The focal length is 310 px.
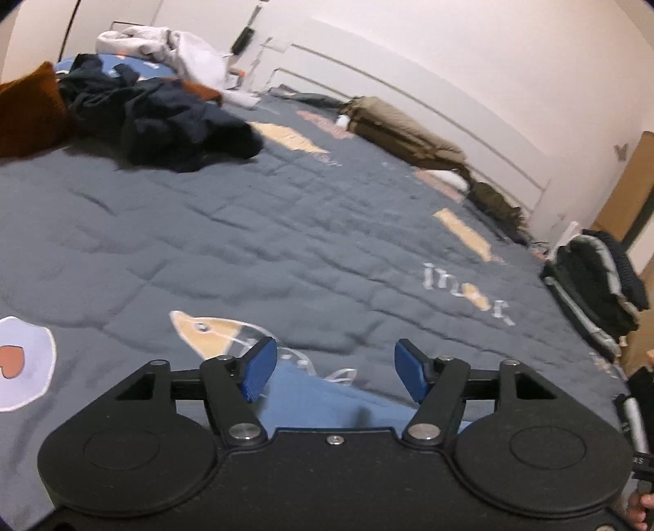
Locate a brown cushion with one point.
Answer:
(28, 110)

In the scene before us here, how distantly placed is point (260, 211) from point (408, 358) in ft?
0.918

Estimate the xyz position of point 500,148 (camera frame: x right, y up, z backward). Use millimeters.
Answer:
(936, 697, -1463)

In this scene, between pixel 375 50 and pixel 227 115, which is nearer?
pixel 227 115

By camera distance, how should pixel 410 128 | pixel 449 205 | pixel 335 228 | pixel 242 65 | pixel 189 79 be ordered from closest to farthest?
1. pixel 335 228
2. pixel 189 79
3. pixel 449 205
4. pixel 410 128
5. pixel 242 65

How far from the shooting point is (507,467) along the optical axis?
4.5 centimetres

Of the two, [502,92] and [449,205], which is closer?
[449,205]

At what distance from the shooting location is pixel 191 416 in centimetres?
13.7

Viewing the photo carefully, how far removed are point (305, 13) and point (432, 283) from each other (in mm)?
1720

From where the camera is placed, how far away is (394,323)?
0.303m

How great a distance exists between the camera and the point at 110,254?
0.639 feet

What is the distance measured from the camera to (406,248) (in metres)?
0.477

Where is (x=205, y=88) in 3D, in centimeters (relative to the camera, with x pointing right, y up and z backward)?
(-30.0, 41.9, -56.7)

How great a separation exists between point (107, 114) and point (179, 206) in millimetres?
160

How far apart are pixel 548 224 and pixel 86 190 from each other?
2.214m

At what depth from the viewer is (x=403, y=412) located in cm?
20.1

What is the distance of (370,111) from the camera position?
1.189 m

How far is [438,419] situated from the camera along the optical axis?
0.066 m
